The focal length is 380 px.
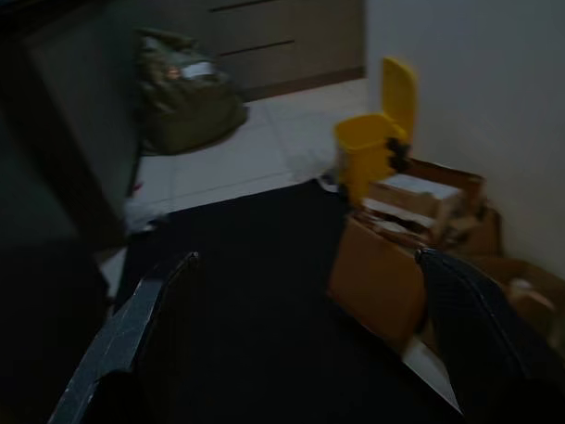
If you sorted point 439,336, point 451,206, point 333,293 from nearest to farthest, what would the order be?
point 439,336
point 451,206
point 333,293

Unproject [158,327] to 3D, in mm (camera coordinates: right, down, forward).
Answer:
(-25, 24, 77)

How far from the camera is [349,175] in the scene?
117.9cm

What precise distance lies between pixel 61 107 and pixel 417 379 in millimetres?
1121

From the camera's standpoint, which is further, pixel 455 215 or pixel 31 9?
pixel 31 9

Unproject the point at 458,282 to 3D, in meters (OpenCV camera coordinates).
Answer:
(0.041, 0.016, 0.086)

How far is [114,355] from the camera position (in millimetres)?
67

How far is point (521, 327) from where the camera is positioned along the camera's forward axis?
73 mm

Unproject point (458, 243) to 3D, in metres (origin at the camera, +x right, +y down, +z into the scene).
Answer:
(0.340, 0.061, 0.728)

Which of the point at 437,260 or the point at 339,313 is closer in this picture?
the point at 437,260

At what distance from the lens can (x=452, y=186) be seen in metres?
0.796

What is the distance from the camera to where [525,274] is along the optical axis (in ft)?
2.401

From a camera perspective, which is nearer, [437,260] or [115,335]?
[115,335]

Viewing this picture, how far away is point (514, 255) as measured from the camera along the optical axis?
2.587 ft

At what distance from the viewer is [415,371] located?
77.7 cm

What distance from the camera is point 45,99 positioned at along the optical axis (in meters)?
0.966

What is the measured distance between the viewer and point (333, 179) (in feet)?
4.418

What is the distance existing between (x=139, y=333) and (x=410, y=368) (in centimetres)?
83.1

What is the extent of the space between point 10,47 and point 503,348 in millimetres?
1136

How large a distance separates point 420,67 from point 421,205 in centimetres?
43.4

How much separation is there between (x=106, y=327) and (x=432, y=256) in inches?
3.31

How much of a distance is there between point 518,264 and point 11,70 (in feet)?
4.025

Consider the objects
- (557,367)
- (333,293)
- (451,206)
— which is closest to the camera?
(557,367)
